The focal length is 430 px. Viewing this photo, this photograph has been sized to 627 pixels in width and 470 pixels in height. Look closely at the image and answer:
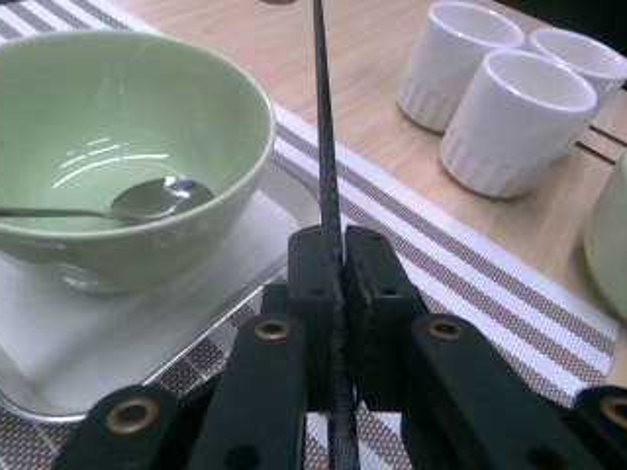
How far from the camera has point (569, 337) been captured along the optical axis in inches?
8.32

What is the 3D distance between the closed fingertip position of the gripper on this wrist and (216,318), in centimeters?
8.1

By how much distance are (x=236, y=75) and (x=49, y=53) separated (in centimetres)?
7.8

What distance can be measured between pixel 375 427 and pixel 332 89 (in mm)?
242

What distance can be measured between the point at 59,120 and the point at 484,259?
0.223m

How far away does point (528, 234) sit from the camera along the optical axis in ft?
0.841

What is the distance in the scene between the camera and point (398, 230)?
0.236m

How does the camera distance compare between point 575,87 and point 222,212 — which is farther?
point 575,87

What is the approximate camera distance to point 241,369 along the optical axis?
62 mm

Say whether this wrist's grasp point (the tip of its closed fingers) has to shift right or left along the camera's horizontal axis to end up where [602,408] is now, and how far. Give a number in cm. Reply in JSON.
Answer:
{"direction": "right", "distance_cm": 3.4}

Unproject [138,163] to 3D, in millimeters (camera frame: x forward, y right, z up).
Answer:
(208, -88, 36)

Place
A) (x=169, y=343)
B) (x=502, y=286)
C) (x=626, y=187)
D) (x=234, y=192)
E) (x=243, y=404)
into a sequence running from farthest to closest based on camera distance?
1. (x=502, y=286)
2. (x=626, y=187)
3. (x=169, y=343)
4. (x=234, y=192)
5. (x=243, y=404)

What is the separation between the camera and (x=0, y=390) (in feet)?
0.415

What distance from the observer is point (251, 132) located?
0.178 metres

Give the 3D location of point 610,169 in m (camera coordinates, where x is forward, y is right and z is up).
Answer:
(0.324, 0.220, 0.049)

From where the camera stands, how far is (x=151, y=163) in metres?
0.211

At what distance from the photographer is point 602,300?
0.762 feet

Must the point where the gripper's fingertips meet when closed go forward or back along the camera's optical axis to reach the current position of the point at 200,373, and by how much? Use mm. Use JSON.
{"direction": "forward", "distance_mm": 50}

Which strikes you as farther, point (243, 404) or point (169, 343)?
point (169, 343)

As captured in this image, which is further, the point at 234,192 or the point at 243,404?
the point at 234,192

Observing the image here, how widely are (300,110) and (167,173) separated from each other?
11.8cm

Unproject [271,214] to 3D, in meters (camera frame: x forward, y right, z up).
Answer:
(0.224, -0.023, 0.011)

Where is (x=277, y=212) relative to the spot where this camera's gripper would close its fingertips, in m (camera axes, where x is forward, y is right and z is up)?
(0.111, -0.024, 0.019)

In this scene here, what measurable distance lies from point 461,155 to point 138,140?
0.601 ft

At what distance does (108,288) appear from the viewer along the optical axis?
0.148m

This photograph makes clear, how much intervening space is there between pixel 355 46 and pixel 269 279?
26.4 centimetres

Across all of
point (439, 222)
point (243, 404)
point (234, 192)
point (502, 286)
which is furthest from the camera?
point (439, 222)
